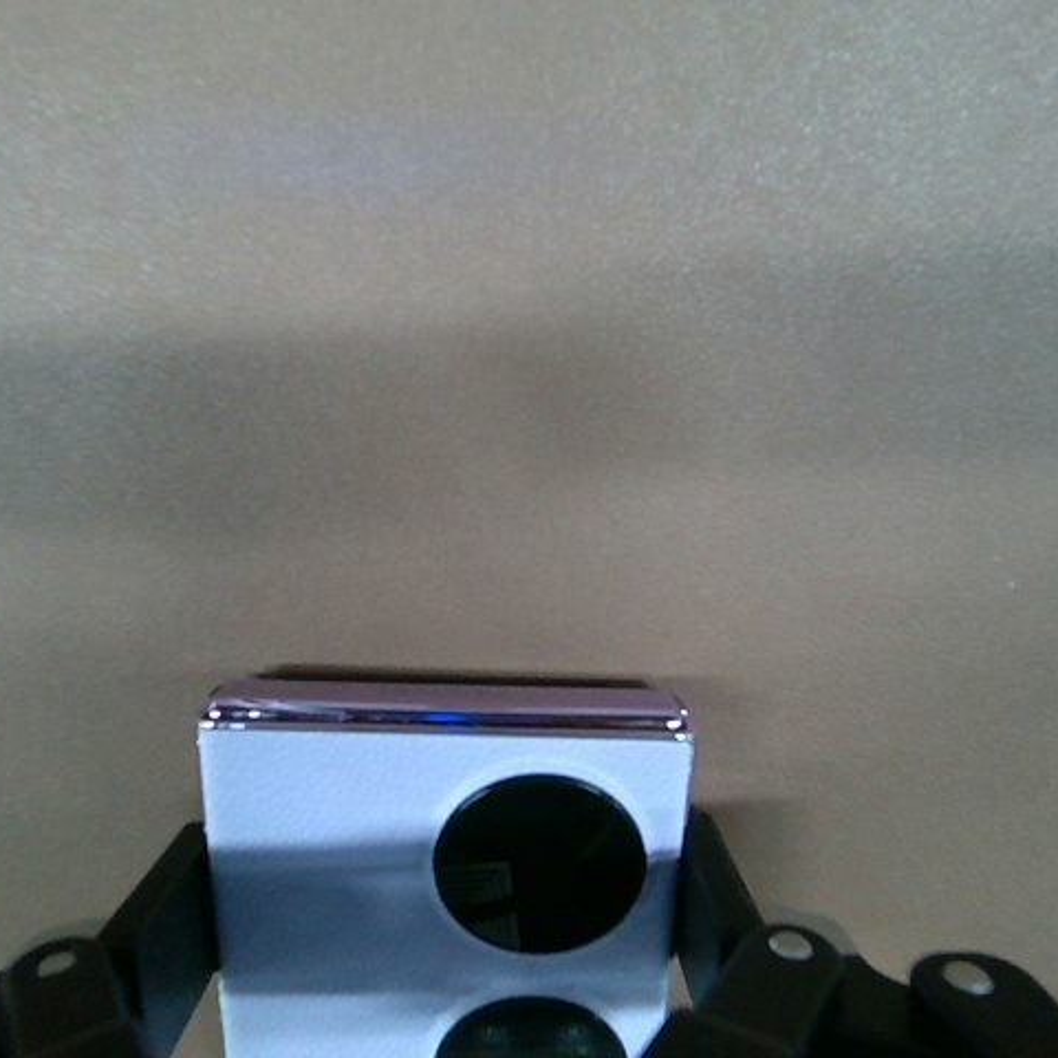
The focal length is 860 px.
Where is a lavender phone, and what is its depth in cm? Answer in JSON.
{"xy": [446, 847], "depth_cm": 12.6}
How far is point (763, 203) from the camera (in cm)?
11.7
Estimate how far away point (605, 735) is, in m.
0.123
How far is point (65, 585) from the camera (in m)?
0.134
